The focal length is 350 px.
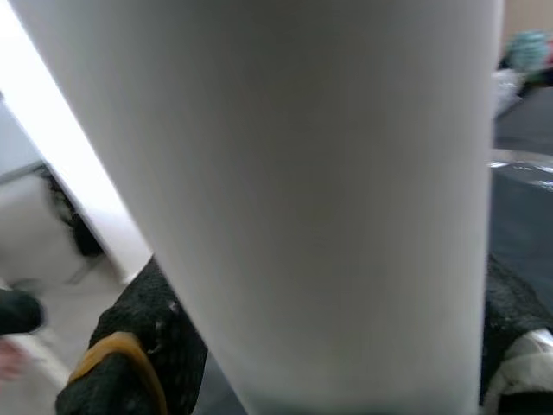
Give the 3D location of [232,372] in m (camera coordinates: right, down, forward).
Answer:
(-0.008, 0.031, 0.063)

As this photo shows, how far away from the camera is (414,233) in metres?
0.050

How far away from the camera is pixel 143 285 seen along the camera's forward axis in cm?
6.8

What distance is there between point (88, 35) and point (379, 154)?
1.55 inches

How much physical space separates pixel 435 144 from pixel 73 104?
2.11 inches

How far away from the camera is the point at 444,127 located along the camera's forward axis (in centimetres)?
4.5

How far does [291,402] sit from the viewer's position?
0.205 ft

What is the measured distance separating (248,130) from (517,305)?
56mm

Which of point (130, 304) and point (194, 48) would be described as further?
point (130, 304)

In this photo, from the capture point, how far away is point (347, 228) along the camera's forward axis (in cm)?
4.8

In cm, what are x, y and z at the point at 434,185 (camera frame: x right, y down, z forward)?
(2.1, -0.2, 4.8)

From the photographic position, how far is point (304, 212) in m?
0.047

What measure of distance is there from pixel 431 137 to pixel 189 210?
3.5 cm

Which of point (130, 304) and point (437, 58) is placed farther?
point (130, 304)

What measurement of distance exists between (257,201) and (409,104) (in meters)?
0.023

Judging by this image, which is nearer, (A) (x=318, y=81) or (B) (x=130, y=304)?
(A) (x=318, y=81)

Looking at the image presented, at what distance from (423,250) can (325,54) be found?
31 mm

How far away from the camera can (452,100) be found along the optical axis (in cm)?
4.5

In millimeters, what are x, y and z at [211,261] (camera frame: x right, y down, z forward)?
(-11, 9, 55)

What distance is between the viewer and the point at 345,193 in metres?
0.046

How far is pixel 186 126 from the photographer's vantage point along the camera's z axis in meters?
0.045
